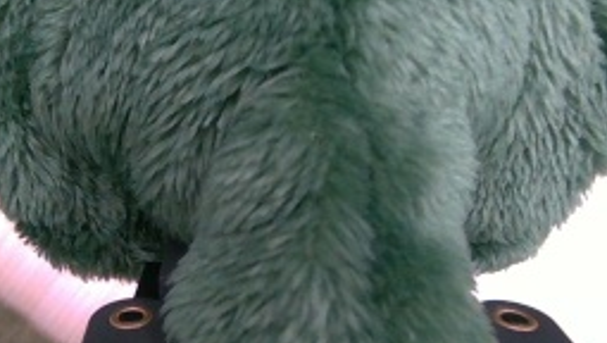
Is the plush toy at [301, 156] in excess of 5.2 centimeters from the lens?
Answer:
Yes.
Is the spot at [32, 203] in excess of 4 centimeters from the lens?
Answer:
Yes.
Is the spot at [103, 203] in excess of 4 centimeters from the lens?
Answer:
Yes.
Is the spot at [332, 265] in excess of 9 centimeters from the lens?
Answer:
No.
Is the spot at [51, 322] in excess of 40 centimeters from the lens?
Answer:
No.
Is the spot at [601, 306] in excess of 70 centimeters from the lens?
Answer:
No.
